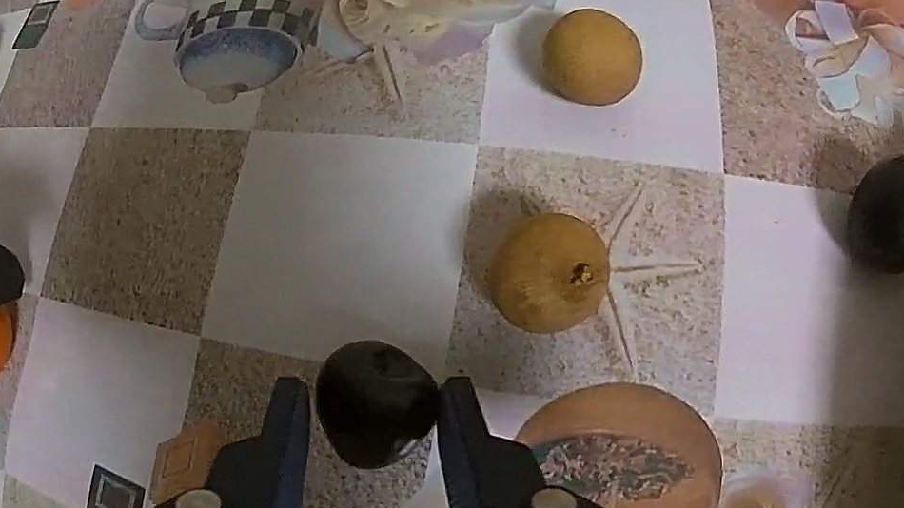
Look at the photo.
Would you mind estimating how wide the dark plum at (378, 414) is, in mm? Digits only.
26
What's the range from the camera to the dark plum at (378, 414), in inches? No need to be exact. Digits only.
4
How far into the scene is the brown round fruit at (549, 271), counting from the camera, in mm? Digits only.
114
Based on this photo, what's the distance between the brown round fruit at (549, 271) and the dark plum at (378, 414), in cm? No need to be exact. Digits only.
4
